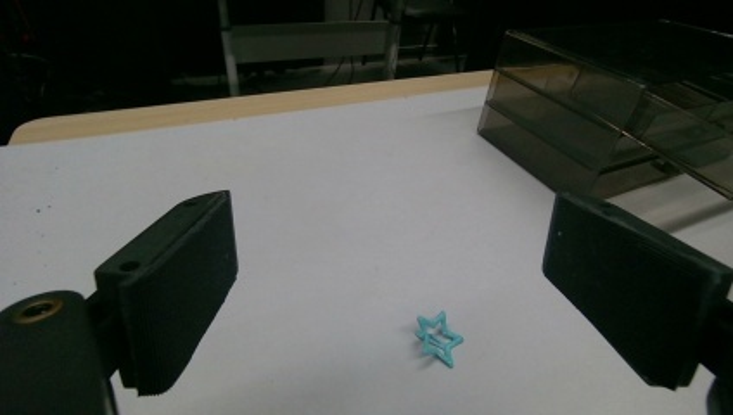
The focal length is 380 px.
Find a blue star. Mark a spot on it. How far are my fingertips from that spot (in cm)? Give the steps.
Where the fingertips would meet: pixel (400, 214), depth ≈ 11.2 cm
Blue star: pixel (438, 339), depth ≈ 20.4 cm
Ahead = object depth - fingertip depth = 20.4 - 11.2 = 9.2 cm
Right of the fingertips ≈ 2.9 cm
Down from the fingertips ≈ 7.0 cm
Total distance = √(ahead² + right² + down²) = √(9.2² + 2.9² + 7.0²) = 11.9 cm
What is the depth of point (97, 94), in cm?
161.3
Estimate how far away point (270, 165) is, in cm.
32.1
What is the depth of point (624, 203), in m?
0.32
